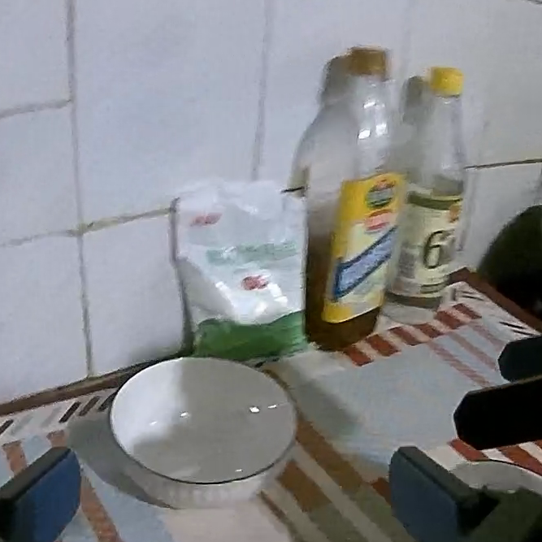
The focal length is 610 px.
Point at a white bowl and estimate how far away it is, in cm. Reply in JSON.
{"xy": [201, 431], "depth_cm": 42.6}
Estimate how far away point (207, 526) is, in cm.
36.8
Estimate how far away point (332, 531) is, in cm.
36.8
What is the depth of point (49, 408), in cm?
45.2
